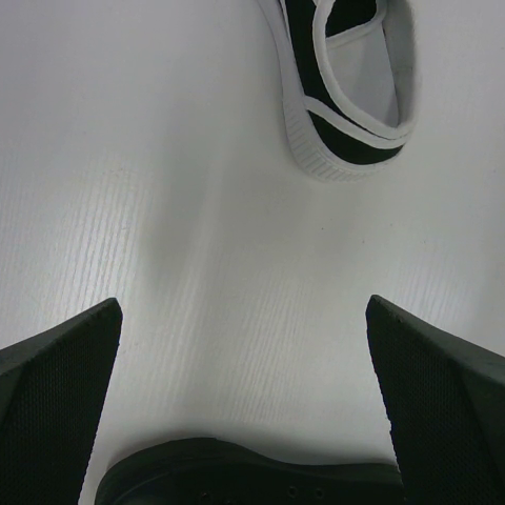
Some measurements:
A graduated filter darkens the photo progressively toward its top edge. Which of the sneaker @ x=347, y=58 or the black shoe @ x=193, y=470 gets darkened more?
the sneaker
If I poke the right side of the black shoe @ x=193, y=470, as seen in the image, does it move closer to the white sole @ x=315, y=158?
no
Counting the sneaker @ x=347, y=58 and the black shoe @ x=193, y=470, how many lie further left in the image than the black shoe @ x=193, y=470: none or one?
none
